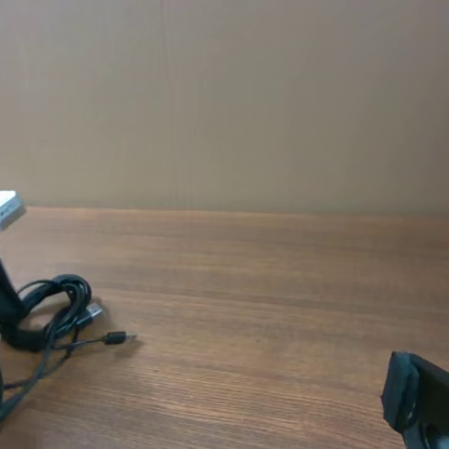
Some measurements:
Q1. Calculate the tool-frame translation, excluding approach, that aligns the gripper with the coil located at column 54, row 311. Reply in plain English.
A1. Aligning the claw with the coil located at column 54, row 311 in the gripper frame takes 6.3 inches left and 7.8 inches down.

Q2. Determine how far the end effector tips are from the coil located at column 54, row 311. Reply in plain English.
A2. The separation between the fingertips and the coil located at column 54, row 311 measures 15.1 inches.

